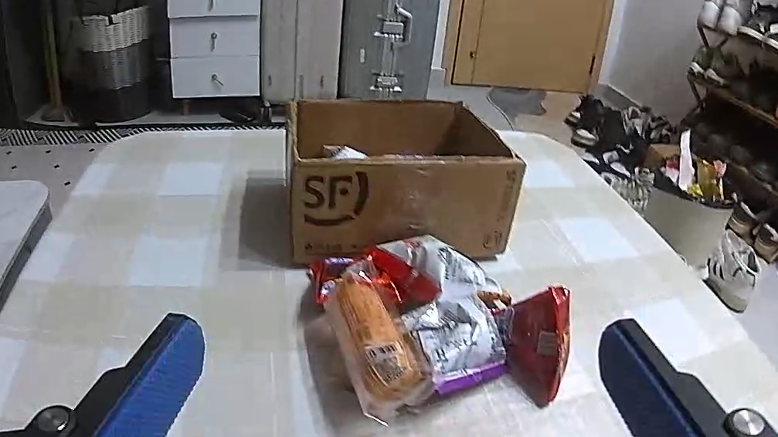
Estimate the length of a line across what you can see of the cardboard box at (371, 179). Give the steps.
Actual size ≈ 23.0 cm
Endpoints: (289, 183), (523, 174)
Apparent size = √((523 − 289)² + (183 − 174)²) = 234 px
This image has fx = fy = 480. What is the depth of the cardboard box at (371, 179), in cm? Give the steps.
Distance = focal length × actual size ÷ apparent size = 480 × 23.0 ÷ 234 = 47.2 cm
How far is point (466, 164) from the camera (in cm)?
45.9
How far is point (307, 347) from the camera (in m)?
0.37
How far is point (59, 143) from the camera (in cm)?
164.3
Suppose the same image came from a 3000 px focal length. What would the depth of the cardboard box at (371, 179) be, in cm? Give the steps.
Distance = focal length × actual size ÷ apparent size = 3000 × 23.0 ÷ 234 = 294.9 cm
